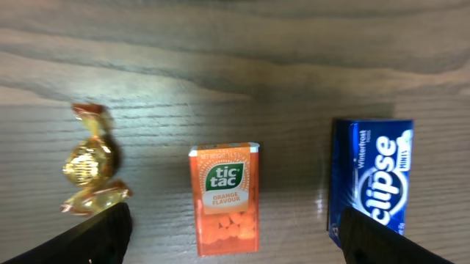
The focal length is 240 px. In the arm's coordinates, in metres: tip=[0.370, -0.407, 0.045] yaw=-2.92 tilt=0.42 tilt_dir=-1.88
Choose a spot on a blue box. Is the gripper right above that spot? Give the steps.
Blue box: pixel (374, 182)
Going straight down, the gripper lands at: (220, 191)
Offset right in the image ≈ 0.083 m
Offset up in the image ≈ 0.005 m
Image right, in the arm's axes = (cos(yaw), sin(yaw)) = (cos(-2.92), sin(-2.92)) = (-0.976, -0.220)
Image up, in the arm's axes = (-sin(yaw), cos(yaw)) = (0.220, -0.976)
Move = offset right * image right + offset up * image up = 0.083 * (-0.976, -0.220) + 0.005 * (0.220, -0.976) = (-0.080, -0.023) m
Goal = tip + move = (0.370, -0.407) + (-0.080, -0.023) = (0.290, -0.430) m
Distance to move = sqrt((-0.080)^2 + (-0.023)^2) = 0.083 m
Lined up (within 0.02 m)? 0.083 >= 0.02, so no
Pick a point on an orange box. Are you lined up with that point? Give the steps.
Orange box: pixel (225, 197)
Going straight down, the gripper lands at: (220, 191)
Offset right in the image ≈ 0.002 m
Offset up in the image ≈ -0.004 m
Image right, in the arm's axes = (cos(yaw), sin(yaw)) = (cos(-2.92), sin(-2.92)) = (-0.976, -0.220)
Image up, in the arm's axes = (-sin(yaw), cos(yaw)) = (0.220, -0.976)
Move = offset right * image right + offset up * image up = 0.002 * (-0.976, -0.220) + (-0.004) * (0.220, -0.976) = (-0.003, 0.003) m
Goal = tip + move = (0.370, -0.407) + (-0.003, 0.003) = (0.367, -0.404) m
Distance to move = sqrt((-0.003)^2 + 0.003^2) = 0.004 m
Lined up (within 0.02 m)? 0.004 < 0.02, so yes
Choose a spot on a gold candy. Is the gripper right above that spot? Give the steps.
Gold candy: pixel (92, 159)
Going straight down, the gripper lands at: (220, 191)
Offset right in the image ≈ -0.067 m
Offset up in the image ≈ 0.018 m
Image right, in the arm's axes = (cos(yaw), sin(yaw)) = (cos(-2.92), sin(-2.92)) = (-0.976, -0.220)
Image up, in the arm's axes = (-sin(yaw), cos(yaw)) = (0.220, -0.976)
Move = offset right * image right + offset up * image up = -0.067 * (-0.976, -0.220) + 0.018 * (0.220, -0.976) = (0.069, -0.003) m
Goal = tip + move = (0.370, -0.407) + (0.069, -0.003) = (0.439, -0.410) m
Distance to move = sqrt(0.069^2 + (-0.003)^2) = 0.069 m
Lined up (within 0.02 m)? 0.069 >= 0.02, so no
